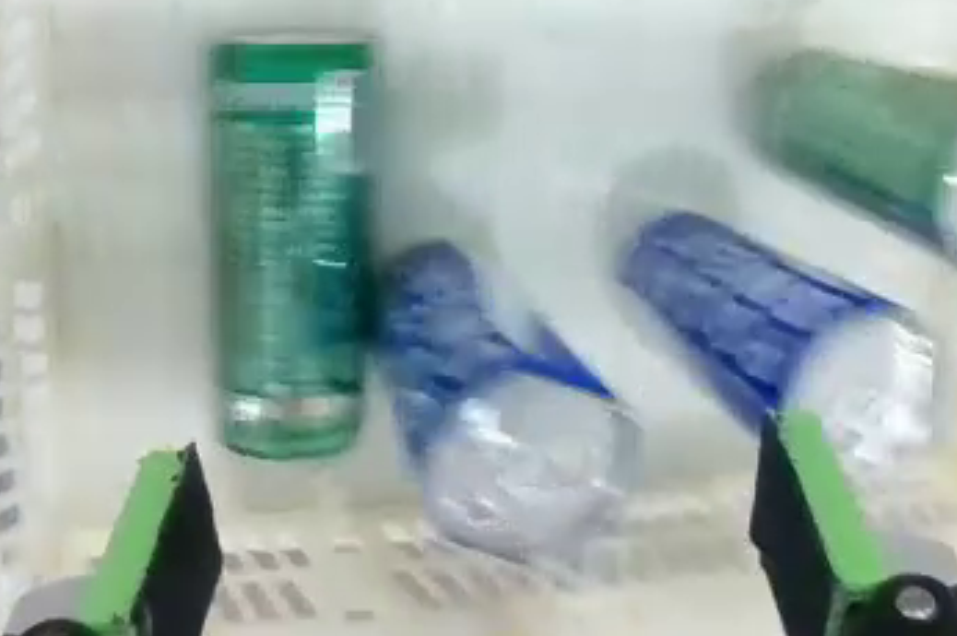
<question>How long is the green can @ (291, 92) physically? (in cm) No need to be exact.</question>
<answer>Roughly 13 cm.</answer>
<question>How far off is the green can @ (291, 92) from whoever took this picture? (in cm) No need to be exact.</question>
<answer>Roughly 29 cm.</answer>
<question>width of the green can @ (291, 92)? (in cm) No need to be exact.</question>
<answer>Roughly 5 cm.</answer>
